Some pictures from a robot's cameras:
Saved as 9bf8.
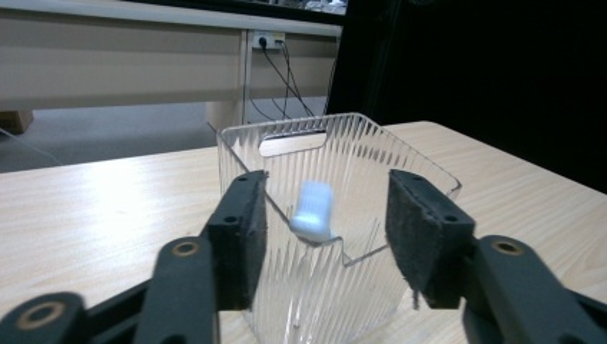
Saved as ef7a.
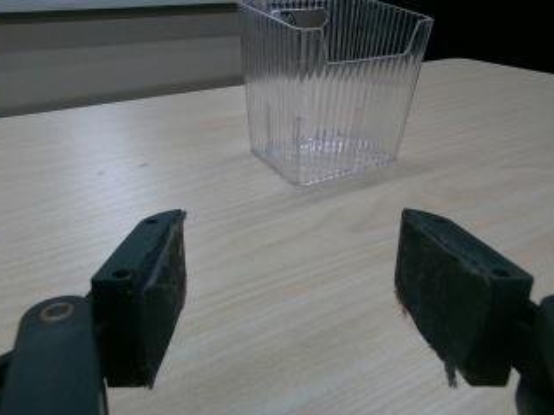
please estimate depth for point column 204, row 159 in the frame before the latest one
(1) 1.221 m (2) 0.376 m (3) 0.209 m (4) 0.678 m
2

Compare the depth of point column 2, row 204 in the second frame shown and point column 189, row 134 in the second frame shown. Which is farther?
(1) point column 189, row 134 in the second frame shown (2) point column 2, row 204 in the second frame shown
1

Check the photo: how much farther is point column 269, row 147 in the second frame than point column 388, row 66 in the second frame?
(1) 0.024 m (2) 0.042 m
2

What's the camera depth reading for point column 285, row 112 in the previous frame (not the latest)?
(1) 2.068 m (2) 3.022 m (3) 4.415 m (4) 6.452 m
1

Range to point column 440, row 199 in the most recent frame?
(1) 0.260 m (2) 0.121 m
1

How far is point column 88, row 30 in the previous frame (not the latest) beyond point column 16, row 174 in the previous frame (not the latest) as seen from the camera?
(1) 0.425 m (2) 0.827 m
2

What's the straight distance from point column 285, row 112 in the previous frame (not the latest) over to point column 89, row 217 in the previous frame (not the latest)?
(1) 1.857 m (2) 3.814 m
1

